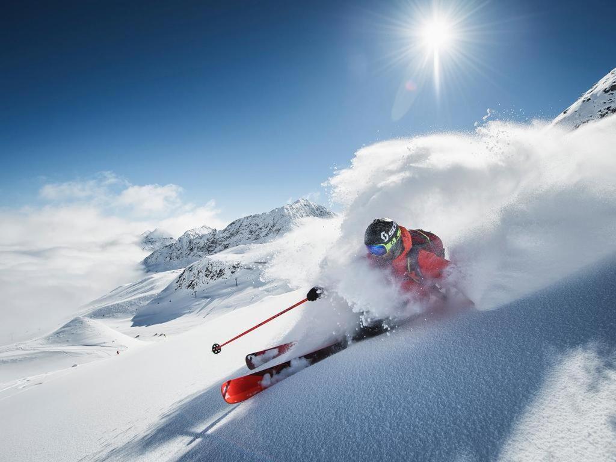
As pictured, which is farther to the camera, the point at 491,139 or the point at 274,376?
the point at 491,139

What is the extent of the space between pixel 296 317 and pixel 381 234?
9.49 ft

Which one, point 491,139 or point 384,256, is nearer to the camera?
point 384,256

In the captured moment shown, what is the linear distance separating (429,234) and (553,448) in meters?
3.75

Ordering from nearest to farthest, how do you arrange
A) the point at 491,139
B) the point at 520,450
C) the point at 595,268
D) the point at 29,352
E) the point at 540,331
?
the point at 520,450 < the point at 540,331 < the point at 595,268 < the point at 491,139 < the point at 29,352

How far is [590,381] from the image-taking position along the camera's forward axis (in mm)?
1803

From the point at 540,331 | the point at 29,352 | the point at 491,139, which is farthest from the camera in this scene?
the point at 29,352

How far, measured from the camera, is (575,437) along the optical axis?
1.49 meters

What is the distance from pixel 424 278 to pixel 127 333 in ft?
286

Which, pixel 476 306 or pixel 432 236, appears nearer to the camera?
pixel 476 306

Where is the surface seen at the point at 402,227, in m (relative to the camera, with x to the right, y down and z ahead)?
(1.60, -0.06, 4.42)

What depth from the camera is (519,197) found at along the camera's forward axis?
485 cm

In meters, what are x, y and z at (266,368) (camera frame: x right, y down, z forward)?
(-0.64, 2.09, 3.98)

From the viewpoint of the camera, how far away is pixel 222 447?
2.38 meters

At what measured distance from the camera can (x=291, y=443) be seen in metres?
2.16

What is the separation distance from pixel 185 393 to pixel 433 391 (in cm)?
393

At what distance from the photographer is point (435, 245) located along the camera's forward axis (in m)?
4.84

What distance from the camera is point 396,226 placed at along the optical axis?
4.34 m

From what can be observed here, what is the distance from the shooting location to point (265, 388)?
135 inches

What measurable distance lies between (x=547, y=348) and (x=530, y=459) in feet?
3.91

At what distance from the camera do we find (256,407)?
2.94m

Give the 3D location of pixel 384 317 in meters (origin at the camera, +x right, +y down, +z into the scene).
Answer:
(1.19, 1.36, 4.09)

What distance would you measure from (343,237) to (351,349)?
3.39 metres
